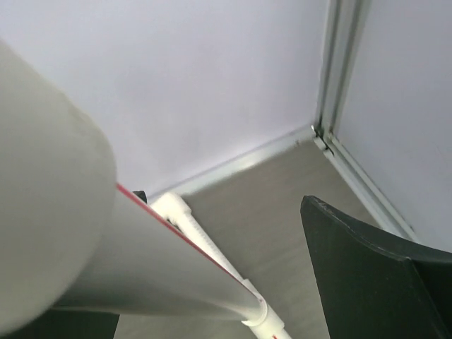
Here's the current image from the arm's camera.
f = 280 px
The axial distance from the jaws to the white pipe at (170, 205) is 13.6 centimetres.
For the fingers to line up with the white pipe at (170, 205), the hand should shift 8.0 centimetres to the left.
